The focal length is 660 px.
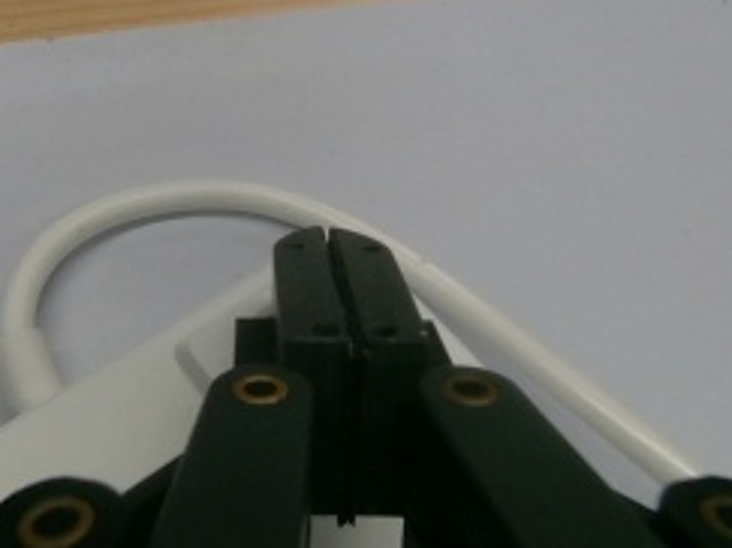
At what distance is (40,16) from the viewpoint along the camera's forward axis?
0.20 metres

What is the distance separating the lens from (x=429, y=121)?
0.19 m

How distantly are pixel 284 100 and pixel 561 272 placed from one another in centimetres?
8.5

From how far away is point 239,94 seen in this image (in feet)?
0.58

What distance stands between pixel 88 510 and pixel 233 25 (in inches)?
6.58

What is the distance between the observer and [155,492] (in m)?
0.06

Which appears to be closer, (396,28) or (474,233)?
(474,233)

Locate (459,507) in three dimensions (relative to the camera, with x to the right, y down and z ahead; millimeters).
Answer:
(8, 21, 63)

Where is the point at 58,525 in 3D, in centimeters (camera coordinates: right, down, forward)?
(-2.7, 2.2, 5.4)

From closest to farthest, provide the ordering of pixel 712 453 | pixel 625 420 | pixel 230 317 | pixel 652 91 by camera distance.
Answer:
pixel 230 317 → pixel 625 420 → pixel 712 453 → pixel 652 91

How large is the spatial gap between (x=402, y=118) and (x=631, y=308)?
0.07m

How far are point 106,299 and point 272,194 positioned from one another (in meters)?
0.05

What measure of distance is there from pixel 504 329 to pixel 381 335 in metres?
0.07

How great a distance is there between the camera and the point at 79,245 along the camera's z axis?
13.7 cm

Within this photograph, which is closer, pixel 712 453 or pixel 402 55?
pixel 712 453

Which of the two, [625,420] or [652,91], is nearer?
[625,420]

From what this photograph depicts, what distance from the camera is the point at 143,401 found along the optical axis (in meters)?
0.10

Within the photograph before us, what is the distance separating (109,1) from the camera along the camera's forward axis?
0.21m

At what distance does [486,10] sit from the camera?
0.718ft

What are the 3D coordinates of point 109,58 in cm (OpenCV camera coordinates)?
(-7.2, -6.1, 17.3)

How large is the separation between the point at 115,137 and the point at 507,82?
0.379 feet

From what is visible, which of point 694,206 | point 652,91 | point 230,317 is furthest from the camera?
point 652,91

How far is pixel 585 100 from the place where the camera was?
0.20m
